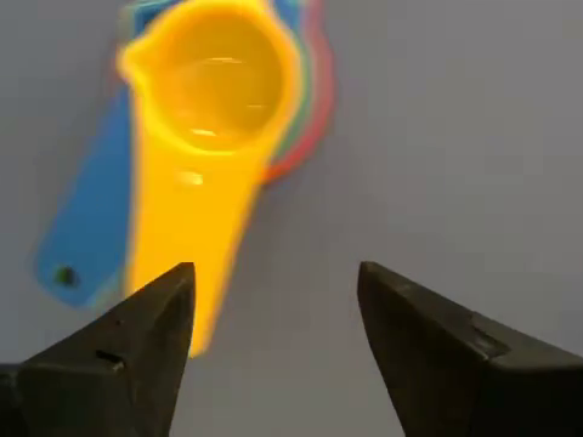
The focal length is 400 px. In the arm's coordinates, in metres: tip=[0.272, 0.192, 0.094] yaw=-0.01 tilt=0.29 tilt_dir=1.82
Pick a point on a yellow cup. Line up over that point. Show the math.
Yellow cup: at (209, 67)
Where the gripper would land: (287, 239)
Error right in the picture ~ -0.029 m
Error up in the picture ~ 0.070 m
Picture right, in the arm's axes = (cos(yaw), sin(yaw)) = (cos(-0.01), sin(-0.01)) = (1.000, -0.010)
Picture up, in the arm's axes = (-sin(yaw), cos(yaw)) = (0.010, 1.000)
Move = error right * picture right + error up * picture up = -0.029 * (1.000, -0.010) + 0.070 * (0.010, 1.000) = (-0.028, 0.070) m
Goal = tip + move = (0.272, 0.192) + (-0.028, 0.070) = (0.244, 0.262) m
Distance to move = sqrt((-0.028)**2 + 0.070**2) = 0.075 m
Lined up already (within 0.02 m)? 0.075 >= 0.02, so no
